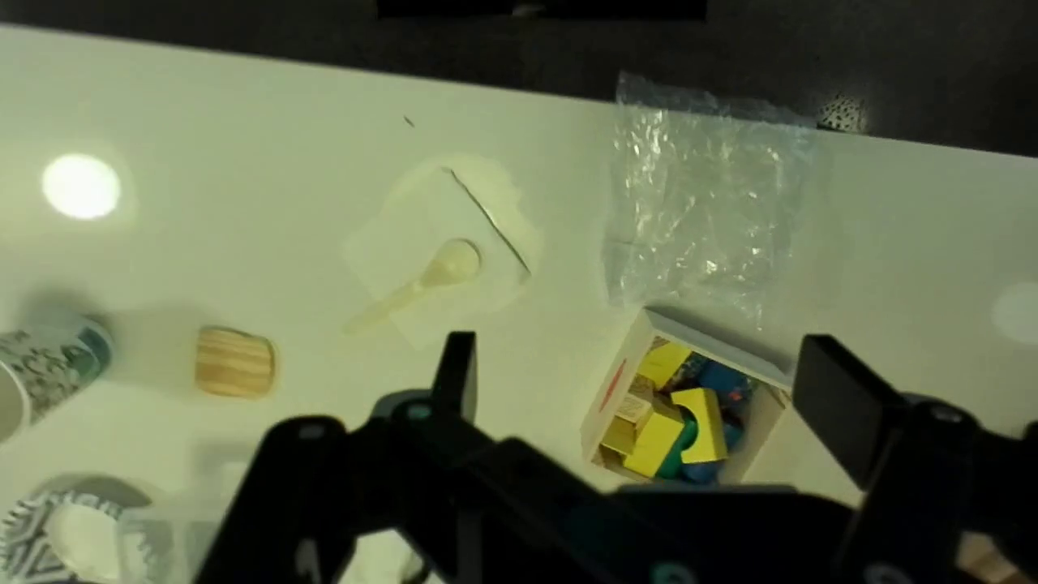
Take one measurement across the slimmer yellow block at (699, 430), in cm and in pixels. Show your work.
Actual size ≈ 6.0 cm
Edges: (693, 389), (705, 461)
Apparent size = sqrt((705 - 693)^2 + (461 - 389)^2) = 73 px
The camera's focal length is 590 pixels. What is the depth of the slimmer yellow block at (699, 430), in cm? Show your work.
Distance from the camera = focal length * actual size / apparent size = 590 * 6.0 / 73 = 48.5 cm
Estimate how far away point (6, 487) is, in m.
0.598
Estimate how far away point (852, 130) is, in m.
1.235
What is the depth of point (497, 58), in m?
1.226
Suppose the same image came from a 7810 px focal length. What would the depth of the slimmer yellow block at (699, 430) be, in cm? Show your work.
Distance from the camera = focal length * actual size / apparent size = 7810 * 6.0 / 73 = 641.9 cm
